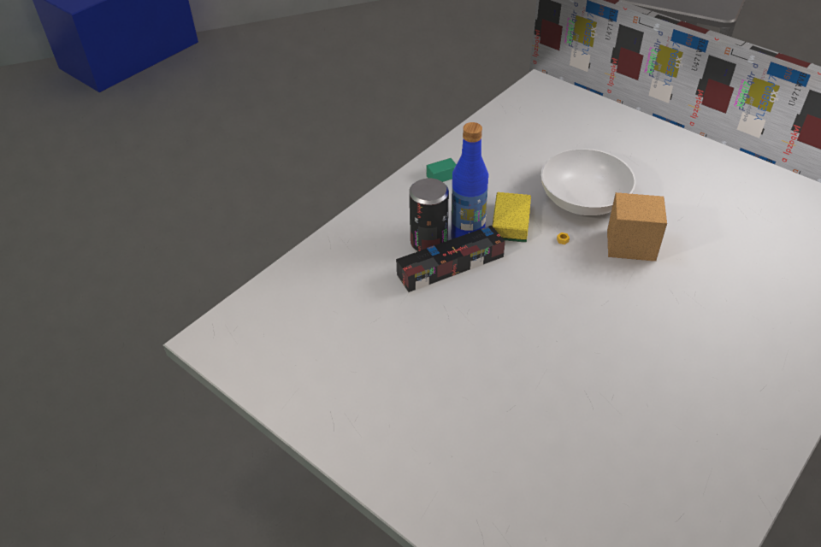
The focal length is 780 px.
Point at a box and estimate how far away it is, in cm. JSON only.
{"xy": [636, 226], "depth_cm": 127.8}
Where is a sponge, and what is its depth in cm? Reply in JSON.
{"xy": [511, 216], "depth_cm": 136.7}
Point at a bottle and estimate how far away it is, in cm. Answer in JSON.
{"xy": [469, 185], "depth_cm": 126.0}
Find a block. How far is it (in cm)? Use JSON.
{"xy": [440, 170], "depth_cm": 146.5}
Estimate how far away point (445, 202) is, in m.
1.280
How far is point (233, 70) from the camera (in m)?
3.432
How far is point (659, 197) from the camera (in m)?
1.309
